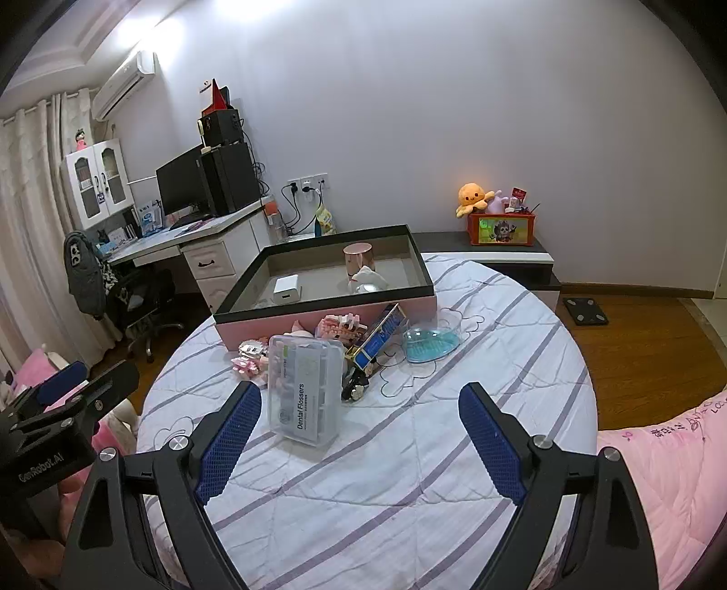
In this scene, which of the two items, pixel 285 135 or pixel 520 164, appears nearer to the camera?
pixel 520 164

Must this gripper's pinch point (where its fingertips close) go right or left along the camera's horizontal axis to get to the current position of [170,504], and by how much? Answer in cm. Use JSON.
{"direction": "left", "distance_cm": 4.6}

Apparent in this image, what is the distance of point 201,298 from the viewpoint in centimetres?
215.2

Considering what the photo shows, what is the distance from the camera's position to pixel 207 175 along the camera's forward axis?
1.162 metres

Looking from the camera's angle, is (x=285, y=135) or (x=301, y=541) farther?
(x=285, y=135)

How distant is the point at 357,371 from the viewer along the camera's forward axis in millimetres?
275

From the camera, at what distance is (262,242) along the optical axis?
57.52 inches

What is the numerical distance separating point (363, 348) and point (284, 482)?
0.146 meters

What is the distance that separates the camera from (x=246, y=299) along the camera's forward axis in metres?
0.421

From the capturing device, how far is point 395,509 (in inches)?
6.41

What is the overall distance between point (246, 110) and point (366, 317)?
162.3cm

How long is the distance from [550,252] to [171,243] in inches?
82.91

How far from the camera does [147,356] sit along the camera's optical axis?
1531 millimetres

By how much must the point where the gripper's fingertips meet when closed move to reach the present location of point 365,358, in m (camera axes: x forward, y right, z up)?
(0.146, 0.007, -0.010)

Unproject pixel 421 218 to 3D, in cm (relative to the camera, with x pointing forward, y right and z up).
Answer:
(142.7, 34.3, 50.3)

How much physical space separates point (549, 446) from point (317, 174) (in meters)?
1.587

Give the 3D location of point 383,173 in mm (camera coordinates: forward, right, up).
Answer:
(1331, 135, 723)

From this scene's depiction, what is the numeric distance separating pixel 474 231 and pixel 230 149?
4.241 ft

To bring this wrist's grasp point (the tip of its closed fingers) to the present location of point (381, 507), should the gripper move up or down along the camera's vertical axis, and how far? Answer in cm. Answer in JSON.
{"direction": "down", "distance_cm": 10.5}

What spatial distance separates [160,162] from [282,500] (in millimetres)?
2336

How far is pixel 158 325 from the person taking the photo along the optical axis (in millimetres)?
1744

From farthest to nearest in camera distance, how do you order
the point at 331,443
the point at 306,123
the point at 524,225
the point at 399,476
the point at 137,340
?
1. the point at 137,340
2. the point at 306,123
3. the point at 524,225
4. the point at 331,443
5. the point at 399,476

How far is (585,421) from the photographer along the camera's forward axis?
0.572 ft

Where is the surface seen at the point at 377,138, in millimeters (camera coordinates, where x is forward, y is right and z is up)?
(1226, 102, 882)

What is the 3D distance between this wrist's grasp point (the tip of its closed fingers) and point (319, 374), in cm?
9.2

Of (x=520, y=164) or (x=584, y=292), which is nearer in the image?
(x=520, y=164)

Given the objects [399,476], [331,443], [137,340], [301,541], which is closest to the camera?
[301,541]
